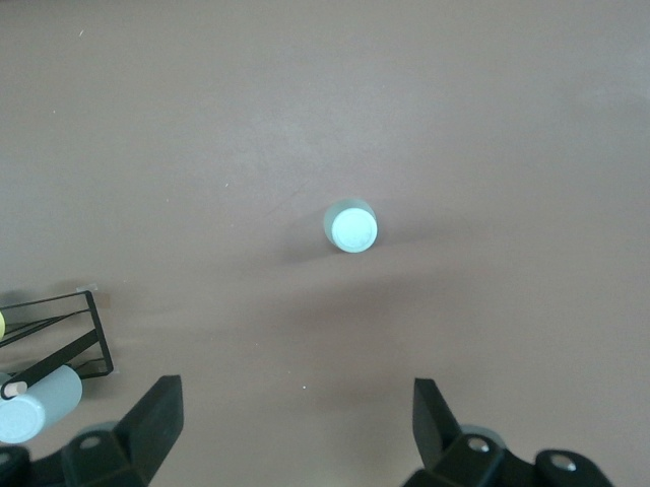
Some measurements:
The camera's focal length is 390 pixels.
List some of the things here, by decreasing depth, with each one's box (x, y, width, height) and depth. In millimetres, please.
- black wire rack: [0, 291, 114, 109]; 582 mm
- light blue cylinder: [323, 199, 55, 54]; 486 mm
- light blue cylinder: [0, 365, 82, 78]; 436 mm

